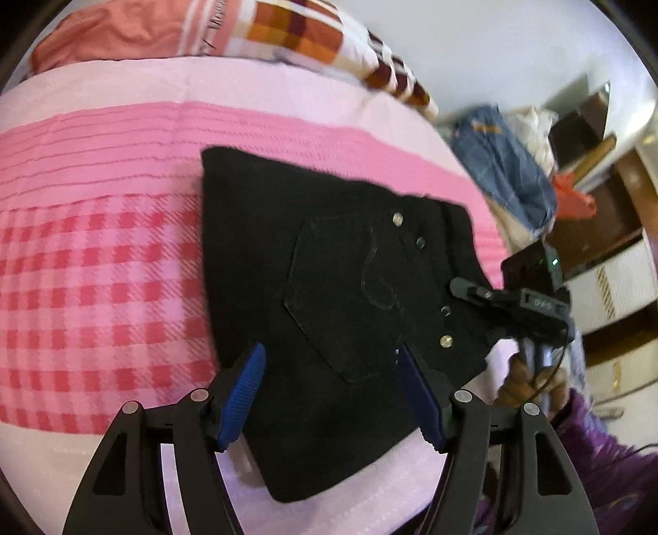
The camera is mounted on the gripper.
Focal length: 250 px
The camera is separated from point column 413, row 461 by 0.166 m.
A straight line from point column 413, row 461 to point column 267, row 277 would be 0.194 m long.
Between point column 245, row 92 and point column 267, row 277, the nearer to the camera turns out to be point column 267, row 277.
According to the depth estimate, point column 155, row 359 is 0.117 m from the camera.
